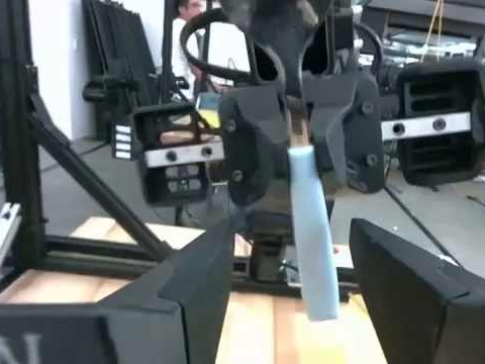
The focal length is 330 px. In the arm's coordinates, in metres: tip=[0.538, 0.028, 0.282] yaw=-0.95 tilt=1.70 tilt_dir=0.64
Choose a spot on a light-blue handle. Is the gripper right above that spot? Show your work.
Light-blue handle: at (311, 243)
Spot straight below the gripper: (301, 234)
Offset right in the picture ≈ 0.005 m
Offset up in the picture ≈ 0.006 m, after correcting for the viewing angle (in raw pixels, the point is below the landing spot)
Picture right, in the arm's axes = (cos(yaw), sin(yaw)) = (cos(-0.95), sin(-0.95)) = (0.582, -0.813)
Picture up, in the arm's axes = (-sin(yaw), cos(yaw)) = (0.813, 0.582)
Move = offset right * picture right + offset up * picture up = 0.005 * (0.582, -0.813) + 0.006 * (0.813, 0.582) = (0.008, -0.001) m
New position = tip + move = (0.538, 0.028) + (0.008, -0.001) = (0.546, 0.027) m
Distance to move = sqrt(0.008^2 + (-0.001)^2) = 0.008 m
Lined up (within 0.02 m)? 0.008 < 0.02, so yes
